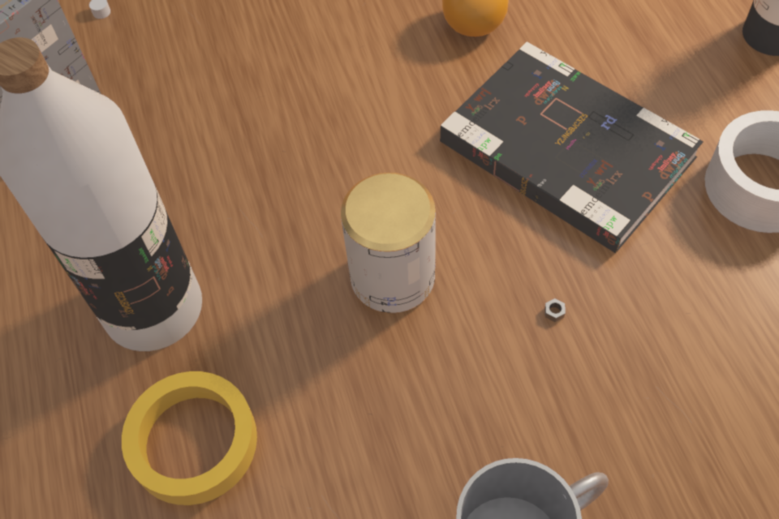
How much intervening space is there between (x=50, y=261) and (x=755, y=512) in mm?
628

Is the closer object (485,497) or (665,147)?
(485,497)

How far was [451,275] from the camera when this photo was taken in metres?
0.810

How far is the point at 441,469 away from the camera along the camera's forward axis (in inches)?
28.37

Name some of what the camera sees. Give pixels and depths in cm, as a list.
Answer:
- mug [526,492]: 68.5 cm

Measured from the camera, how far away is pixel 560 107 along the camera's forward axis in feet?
2.861

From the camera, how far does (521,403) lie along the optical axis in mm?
746

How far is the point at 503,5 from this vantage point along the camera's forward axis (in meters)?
0.918

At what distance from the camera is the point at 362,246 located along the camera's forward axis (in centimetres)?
70.6

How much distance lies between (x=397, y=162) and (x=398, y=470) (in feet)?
0.986

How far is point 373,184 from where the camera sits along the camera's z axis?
72.9 cm

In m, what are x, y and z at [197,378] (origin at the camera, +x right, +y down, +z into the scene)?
(-0.155, 0.096, 0.743)

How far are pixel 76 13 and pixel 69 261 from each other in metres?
0.442

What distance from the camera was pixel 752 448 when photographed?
0.720 meters

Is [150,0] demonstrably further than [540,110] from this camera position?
Yes

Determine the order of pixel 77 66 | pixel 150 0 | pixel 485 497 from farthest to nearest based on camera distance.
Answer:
pixel 150 0, pixel 77 66, pixel 485 497

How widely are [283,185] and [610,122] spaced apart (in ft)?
1.023

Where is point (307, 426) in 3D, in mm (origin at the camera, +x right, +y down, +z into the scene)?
(-66, 135, 743)
